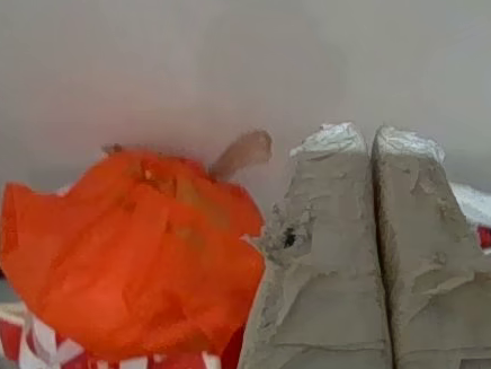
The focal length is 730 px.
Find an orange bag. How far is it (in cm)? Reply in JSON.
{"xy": [128, 260], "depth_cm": 62.6}
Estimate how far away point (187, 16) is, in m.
0.604
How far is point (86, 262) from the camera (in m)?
0.621
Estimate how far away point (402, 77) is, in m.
0.683
